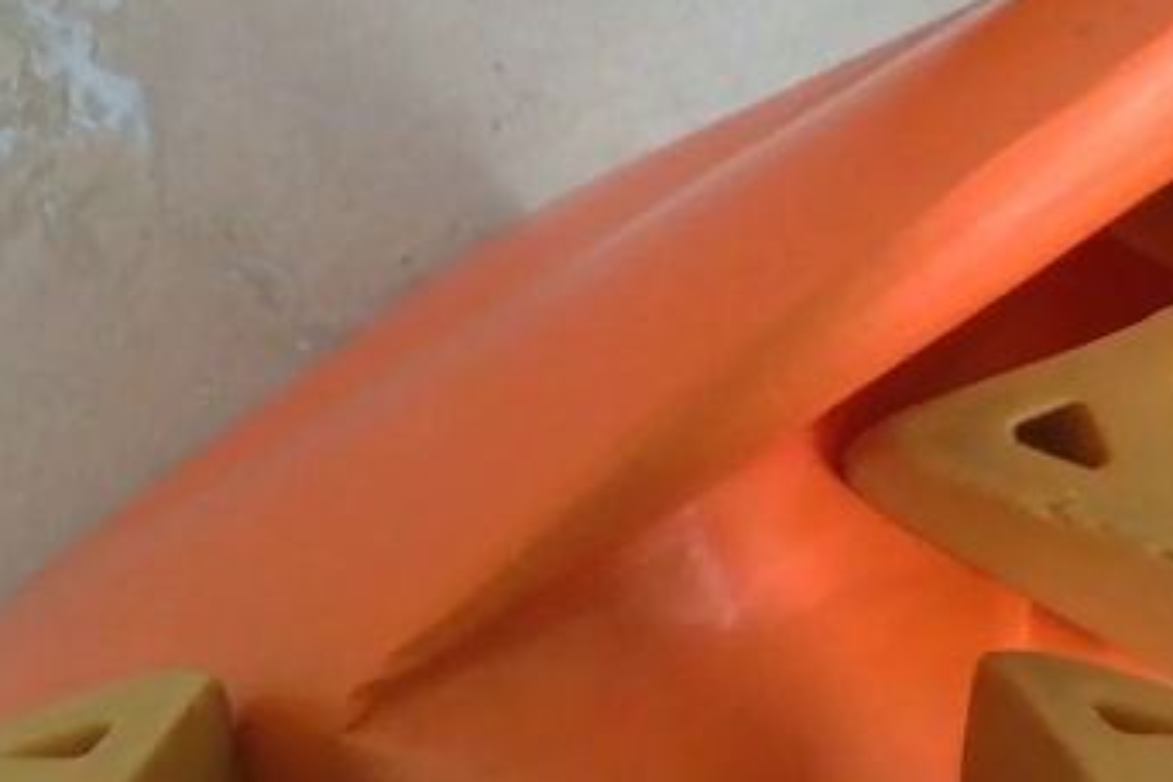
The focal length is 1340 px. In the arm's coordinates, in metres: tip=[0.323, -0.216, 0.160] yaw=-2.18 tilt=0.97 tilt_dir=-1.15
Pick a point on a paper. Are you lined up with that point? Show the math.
Paper: at (629, 721)
Going straight down, the gripper lands at: (591, 719)
Gap right in the picture ≈ 0.000 m
Gap up in the picture ≈ 0.000 m
Picture right, in the arm's axes = (cos(yaw), sin(yaw)) = (cos(-2.18), sin(-2.18)) = (-0.572, -0.820)
Picture up, in the arm's axes = (-sin(yaw), cos(yaw)) = (0.820, -0.572)
Move = gap right × picture right + gap up × picture up = 0.000 × (-0.572, -0.820) + 0.000 × (0.820, -0.572) = (0.000, 0.000) m
New position = tip + move = (0.323, -0.216) + (0.000, 0.000) = (0.323, -0.216) m
Distance to move = √(0.000² + 0.000²) = 0.000 m
Lined up (within 0.02 m)? 0.000 < 0.02, so yes
